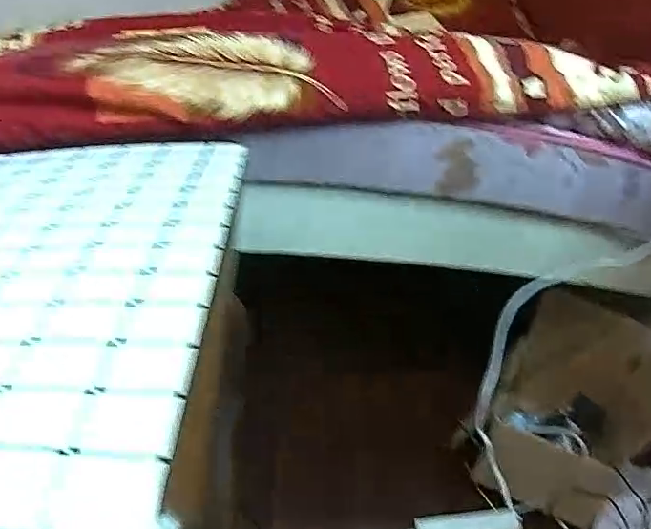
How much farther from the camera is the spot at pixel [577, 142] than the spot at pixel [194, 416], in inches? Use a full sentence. Behind the spot at pixel [194, 416], at a greater camera distance, sits the spot at pixel [577, 142], by 20 inches.
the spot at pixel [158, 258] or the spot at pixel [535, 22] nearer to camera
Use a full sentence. Comparing the spot at pixel [158, 258] with the spot at pixel [535, 22], the nearer to the camera is the spot at pixel [158, 258].
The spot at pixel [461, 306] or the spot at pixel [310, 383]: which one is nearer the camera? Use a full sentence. Between the spot at pixel [461, 306] and the spot at pixel [310, 383], the one that comes first in depth is the spot at pixel [310, 383].
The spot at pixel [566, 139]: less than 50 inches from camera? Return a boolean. true
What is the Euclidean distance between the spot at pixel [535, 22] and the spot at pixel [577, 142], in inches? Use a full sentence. distance from the spot at pixel [535, 22] to the spot at pixel [577, 142] is roughly 31 inches
